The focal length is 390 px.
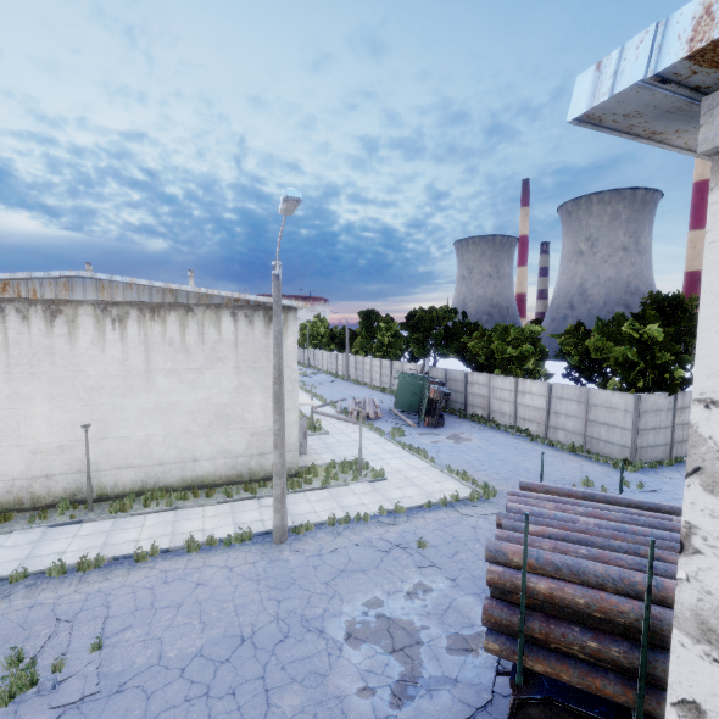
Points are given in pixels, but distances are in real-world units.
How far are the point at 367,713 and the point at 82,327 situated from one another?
15381 mm

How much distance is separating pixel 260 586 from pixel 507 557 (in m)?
7.31

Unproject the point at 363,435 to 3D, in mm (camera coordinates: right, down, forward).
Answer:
(280, 5165, 26082)

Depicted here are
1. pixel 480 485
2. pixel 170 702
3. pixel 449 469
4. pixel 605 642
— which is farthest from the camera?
pixel 449 469

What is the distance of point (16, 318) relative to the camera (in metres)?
14.1

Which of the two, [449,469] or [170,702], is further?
[449,469]

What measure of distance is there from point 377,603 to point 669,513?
6.68 metres

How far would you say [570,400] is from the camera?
24.0m

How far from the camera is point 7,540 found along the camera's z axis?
1233 cm

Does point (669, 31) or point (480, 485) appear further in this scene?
point (480, 485)

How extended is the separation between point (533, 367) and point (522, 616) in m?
27.0

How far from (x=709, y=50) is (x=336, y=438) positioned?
24668 mm

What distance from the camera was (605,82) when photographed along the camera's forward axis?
7.32ft

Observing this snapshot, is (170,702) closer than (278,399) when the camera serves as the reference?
Yes

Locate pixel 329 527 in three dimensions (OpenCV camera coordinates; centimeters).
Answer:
(-105, 591, 1353)

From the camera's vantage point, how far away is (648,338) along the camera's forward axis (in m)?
22.9

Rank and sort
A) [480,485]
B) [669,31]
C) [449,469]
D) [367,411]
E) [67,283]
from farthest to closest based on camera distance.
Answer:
1. [367,411]
2. [449,469]
3. [480,485]
4. [67,283]
5. [669,31]

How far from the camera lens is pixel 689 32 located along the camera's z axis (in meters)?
1.88

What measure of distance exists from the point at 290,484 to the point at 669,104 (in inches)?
654

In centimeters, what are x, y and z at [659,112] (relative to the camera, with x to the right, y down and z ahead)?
(174, -142, 232)

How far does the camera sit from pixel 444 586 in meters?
10.3

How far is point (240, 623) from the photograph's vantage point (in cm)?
890

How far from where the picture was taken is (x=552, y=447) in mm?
23579
